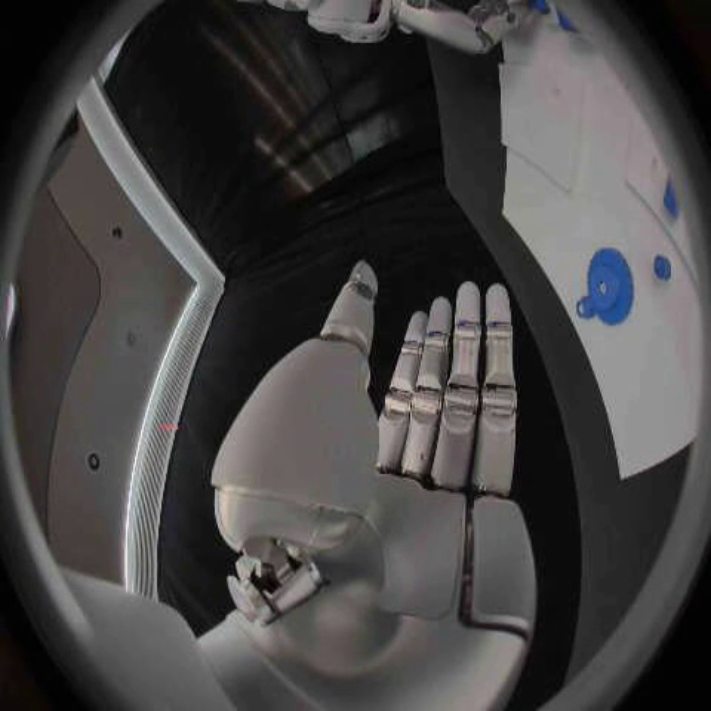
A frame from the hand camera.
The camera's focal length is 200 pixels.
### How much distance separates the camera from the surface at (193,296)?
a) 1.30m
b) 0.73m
a

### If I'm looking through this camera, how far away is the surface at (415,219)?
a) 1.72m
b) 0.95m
b

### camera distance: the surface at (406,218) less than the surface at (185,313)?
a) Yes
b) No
a

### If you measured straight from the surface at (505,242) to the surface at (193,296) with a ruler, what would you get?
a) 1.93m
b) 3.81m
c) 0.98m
a

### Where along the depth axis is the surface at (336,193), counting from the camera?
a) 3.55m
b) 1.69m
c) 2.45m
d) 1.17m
d

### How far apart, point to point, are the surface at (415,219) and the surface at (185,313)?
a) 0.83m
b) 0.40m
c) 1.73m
c

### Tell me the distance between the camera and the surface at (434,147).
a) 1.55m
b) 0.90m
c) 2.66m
b

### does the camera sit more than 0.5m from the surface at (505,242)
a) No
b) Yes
a

